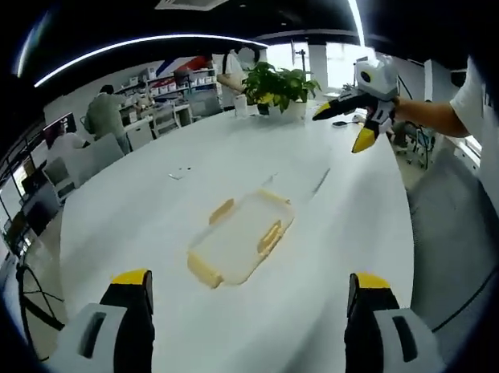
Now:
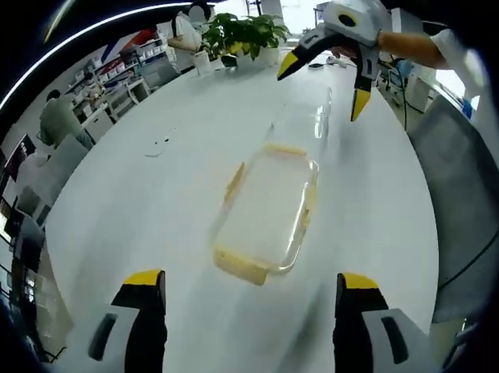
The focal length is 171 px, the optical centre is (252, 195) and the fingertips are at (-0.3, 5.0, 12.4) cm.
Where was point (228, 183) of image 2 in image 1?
[215, 210]
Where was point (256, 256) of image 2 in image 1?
[216, 267]
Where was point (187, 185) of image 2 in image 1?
[190, 206]
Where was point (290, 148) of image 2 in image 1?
[276, 196]
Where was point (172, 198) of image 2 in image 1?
[176, 212]
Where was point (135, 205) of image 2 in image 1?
[146, 210]
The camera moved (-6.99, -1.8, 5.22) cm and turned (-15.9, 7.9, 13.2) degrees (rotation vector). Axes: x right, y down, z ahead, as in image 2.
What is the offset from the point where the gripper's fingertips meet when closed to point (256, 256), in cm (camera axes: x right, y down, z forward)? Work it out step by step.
Match in image 1: (216, 267)
Lens distortion: small
Without the rotation = (216, 267) rotated by (15.9, -7.9, -13.2) degrees = (206, 226)
Disparity in x = 206 − 256 = -50 px
Pixels from centre = 206 − 252 = -46 px
Depth = (focal length × move right − pixels from centre × move ahead) / disparity = (171 × (-6.99) − (-46) × 5.22) / (-50) = (-1195.29 − (-240.12)) / (-50) = -955.17 / (-50) = 19.1 cm
Right of the camera ≈ 0.5 cm
Down from the camera ≈ 7.2 cm
From the fingertips = (right, down, depth) − fingertips = (0.5, 7.2, 19.1) − (-0.3, 5.0, 12.4) = (0.8, 2.2, 6.7) cm
Between the fingers? no
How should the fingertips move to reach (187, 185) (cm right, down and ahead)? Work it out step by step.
Match in image 1: (190, 206)
Lens distortion: small
Without the rotation = (190, 206) rotated by (15.9, -7.9, -13.2) degrees = (160, 176)
Disparity in x = 160 − 187 = -27 px
Pixels from centre = 160 − 252 = -92 px
Depth = (focal length × move right − pixels from centre × move ahead) / disparity = (171 × (-6.99) − (-92) × 5.22) / (-27) = (-1195.29 − (-480.24)) / (-27) = -715.05 / (-27) = 26.5 cm
Right of the camera ≈ -10.6 cm
Down from the camera ≈ -1.6 cm
From the fingertips = (right, down, depth) − fingertips = (-10.6, -1.6, 26.5) − (-0.3, 5.0, 12.4) = (-10.3, -6.6, 14.1) cm
Between the fingers? no
